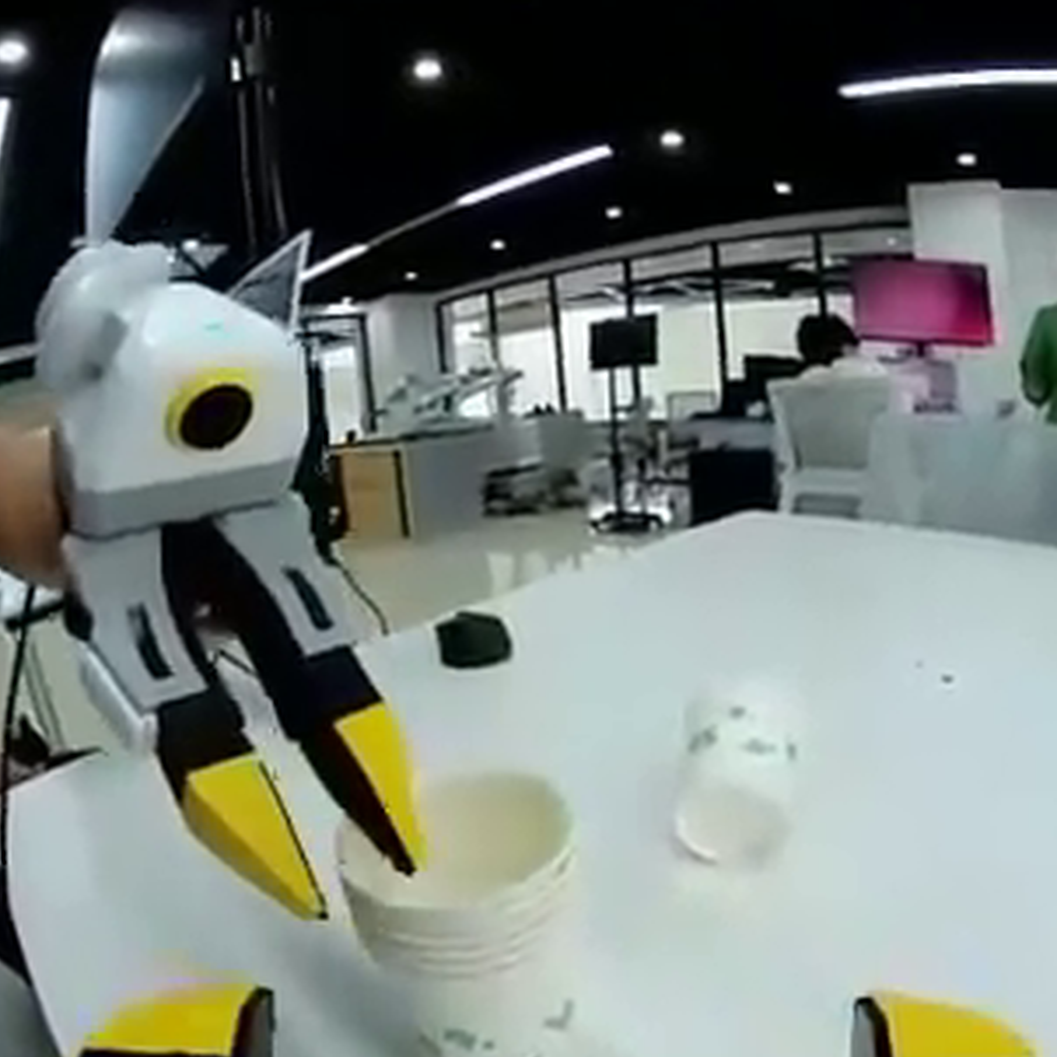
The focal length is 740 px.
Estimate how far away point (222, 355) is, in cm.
17.9
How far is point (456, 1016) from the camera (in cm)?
19.5
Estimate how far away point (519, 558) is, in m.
4.10
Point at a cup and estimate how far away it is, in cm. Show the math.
Location: (743, 740)
Edge pixels: (684, 767), (796, 779)
Apparent size = √((796 − 684)² + (779 − 767)²) = 113 px
Real size ≈ 5.6 cm
Depth = focal length × real size / apparent size = 740 × 5.6 / 113 = 36.7 cm
